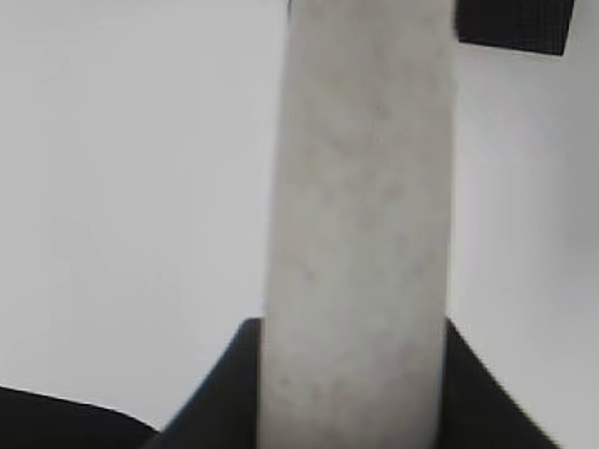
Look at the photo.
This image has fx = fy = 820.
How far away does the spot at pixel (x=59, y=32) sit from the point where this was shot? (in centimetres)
Estimated at 25.1 cm.
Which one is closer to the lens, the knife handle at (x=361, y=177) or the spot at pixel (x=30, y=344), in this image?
Should be the knife handle at (x=361, y=177).
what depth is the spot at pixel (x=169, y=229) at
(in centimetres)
Its depth is about 27.5 cm.
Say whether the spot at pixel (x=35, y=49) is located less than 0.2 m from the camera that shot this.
No
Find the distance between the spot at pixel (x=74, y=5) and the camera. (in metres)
0.246 m or so.
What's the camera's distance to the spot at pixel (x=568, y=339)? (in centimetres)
About 26.0 cm.
